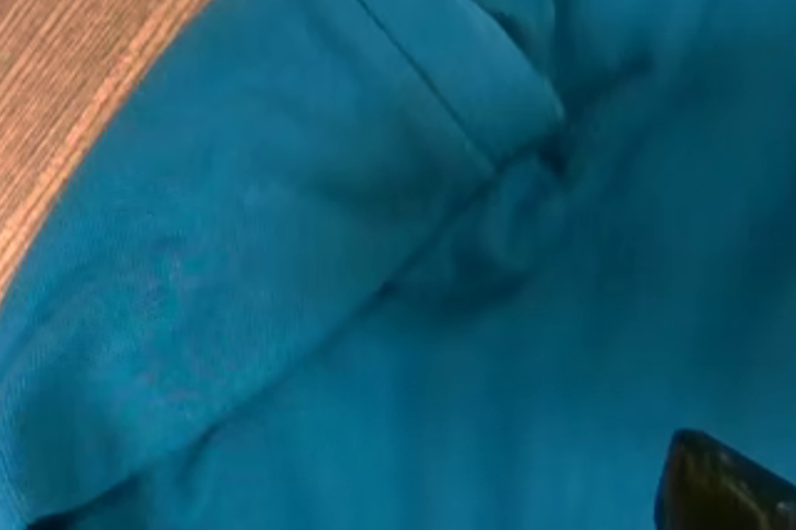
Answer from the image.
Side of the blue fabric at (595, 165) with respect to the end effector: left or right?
right
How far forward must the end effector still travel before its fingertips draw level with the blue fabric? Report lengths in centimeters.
9.5
